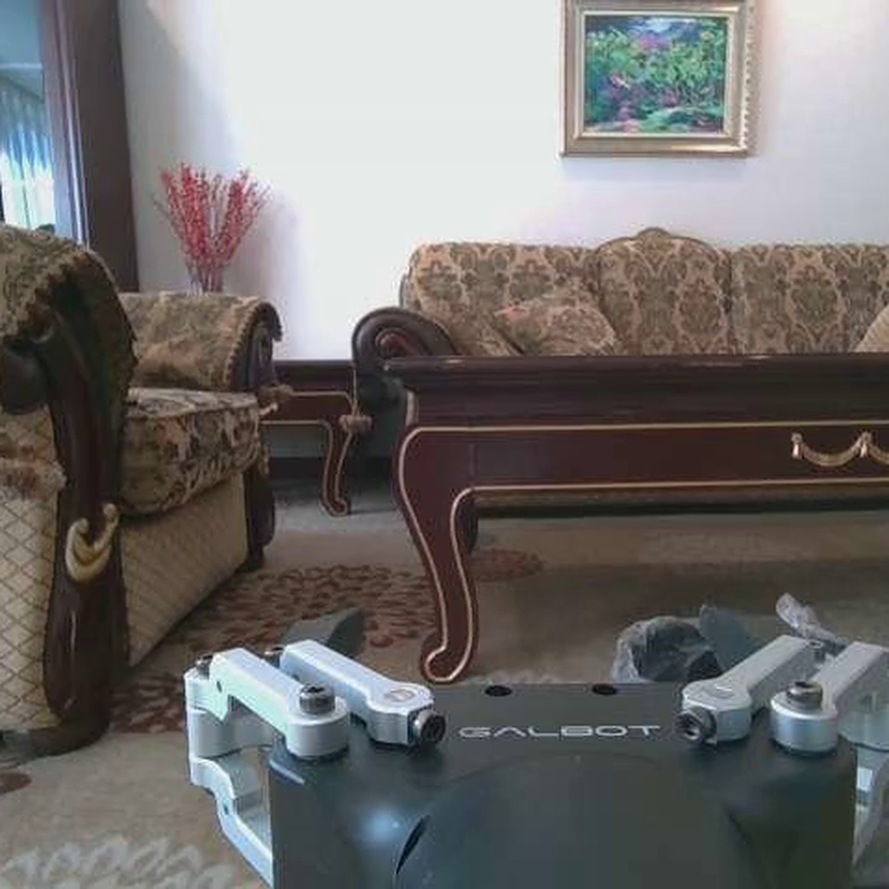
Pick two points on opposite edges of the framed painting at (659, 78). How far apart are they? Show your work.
True size ≈ 79.7 cm
Endpoints: (563, 78), (754, 78)
Apparent size = 754 − 563 = 191 px
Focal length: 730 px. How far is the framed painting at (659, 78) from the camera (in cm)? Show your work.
Distance = focal length × true size / apparent size = 730 × 79.7 / 191 = 304.6 cm
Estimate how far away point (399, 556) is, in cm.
188.4
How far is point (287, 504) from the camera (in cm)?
255.4
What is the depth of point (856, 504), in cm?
234.1
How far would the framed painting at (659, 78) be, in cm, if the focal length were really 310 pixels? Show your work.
Distance = focal length × true size / apparent size = 310 × 79.7 / 191 = 129.4 cm
